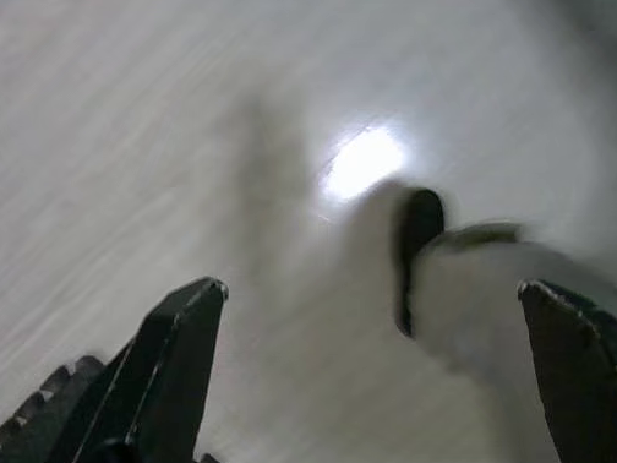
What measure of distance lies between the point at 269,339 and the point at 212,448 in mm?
181

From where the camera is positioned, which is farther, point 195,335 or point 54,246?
point 54,246

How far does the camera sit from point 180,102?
650mm

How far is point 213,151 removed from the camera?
2.132ft

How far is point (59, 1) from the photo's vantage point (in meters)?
0.671

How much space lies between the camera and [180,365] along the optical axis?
0.085m

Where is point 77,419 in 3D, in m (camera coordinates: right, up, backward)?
(-0.031, -0.026, -0.069)

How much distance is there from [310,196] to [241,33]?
0.223 m

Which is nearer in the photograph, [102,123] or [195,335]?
[195,335]

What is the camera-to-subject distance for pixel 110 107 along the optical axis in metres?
0.660

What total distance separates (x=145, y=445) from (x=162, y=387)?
1.0cm

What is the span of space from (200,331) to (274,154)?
0.561 meters

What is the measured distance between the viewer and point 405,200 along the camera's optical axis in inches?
25.00

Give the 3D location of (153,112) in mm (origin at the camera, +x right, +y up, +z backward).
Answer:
(-196, 152, -654)

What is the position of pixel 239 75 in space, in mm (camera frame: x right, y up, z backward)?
(-87, 197, -644)

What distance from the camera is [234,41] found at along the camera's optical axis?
645 millimetres

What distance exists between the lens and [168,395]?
0.262 feet

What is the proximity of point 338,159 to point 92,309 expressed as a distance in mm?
379

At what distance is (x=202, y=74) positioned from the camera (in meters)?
0.648

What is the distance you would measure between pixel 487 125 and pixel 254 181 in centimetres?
30.9
